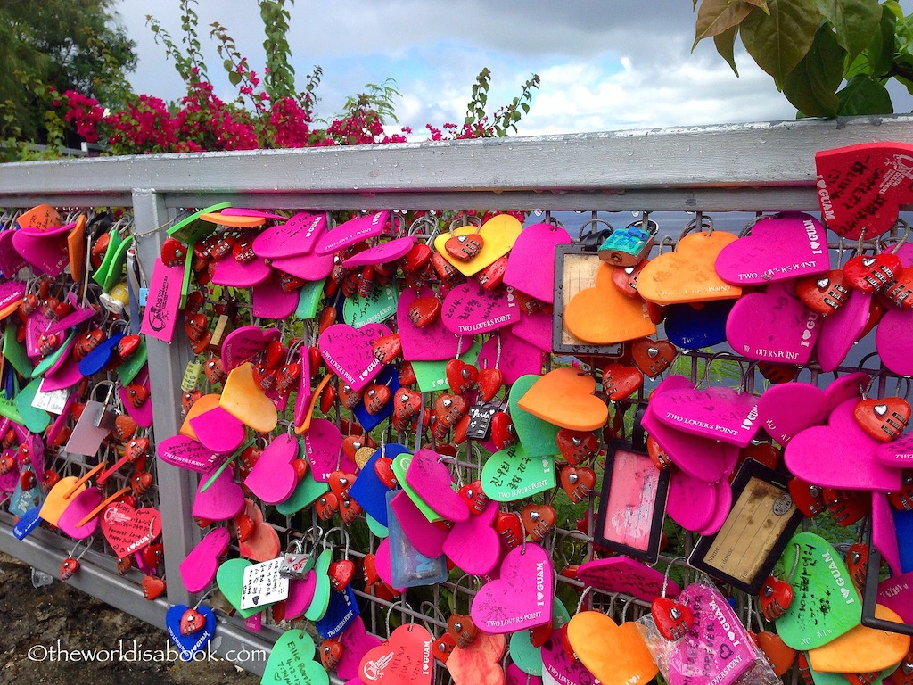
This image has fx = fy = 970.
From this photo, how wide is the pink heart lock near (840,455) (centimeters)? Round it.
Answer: About 8 centimeters, judging by the image.
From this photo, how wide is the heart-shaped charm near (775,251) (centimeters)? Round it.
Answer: About 9 centimeters, judging by the image.
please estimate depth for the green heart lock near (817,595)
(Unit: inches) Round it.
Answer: The depth is 30 inches.
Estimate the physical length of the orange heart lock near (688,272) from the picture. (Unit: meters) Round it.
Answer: Best guess, 0.09 meters.
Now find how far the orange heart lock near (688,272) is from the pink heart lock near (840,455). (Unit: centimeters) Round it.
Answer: About 18 centimeters apart.
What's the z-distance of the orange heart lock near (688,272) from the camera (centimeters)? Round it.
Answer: Estimated at 76 centimeters.
